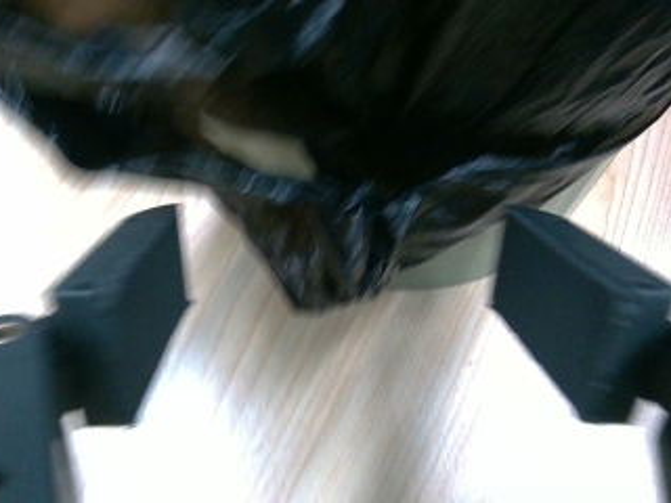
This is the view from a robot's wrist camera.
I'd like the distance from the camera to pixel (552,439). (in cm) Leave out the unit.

13.8

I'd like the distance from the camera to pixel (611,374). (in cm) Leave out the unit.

7.4

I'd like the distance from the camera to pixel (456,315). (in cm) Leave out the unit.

16.3

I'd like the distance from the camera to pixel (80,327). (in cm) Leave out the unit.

6.7

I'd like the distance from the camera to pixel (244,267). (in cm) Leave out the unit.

17.9

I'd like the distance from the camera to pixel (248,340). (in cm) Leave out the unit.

16.0

